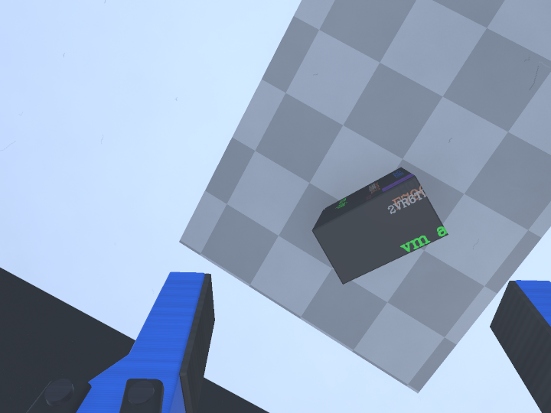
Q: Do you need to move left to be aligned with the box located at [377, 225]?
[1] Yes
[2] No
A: [2] No
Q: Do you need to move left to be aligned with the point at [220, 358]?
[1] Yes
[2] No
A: [1] Yes
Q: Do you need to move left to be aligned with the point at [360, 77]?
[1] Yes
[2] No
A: [2] No
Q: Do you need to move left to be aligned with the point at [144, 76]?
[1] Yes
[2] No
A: [1] Yes
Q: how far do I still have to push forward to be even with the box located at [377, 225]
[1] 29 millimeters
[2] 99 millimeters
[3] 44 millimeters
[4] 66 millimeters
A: [2] 99 millimeters
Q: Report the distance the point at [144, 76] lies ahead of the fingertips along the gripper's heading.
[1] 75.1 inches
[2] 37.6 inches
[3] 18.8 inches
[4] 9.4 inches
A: [4] 9.4 inches
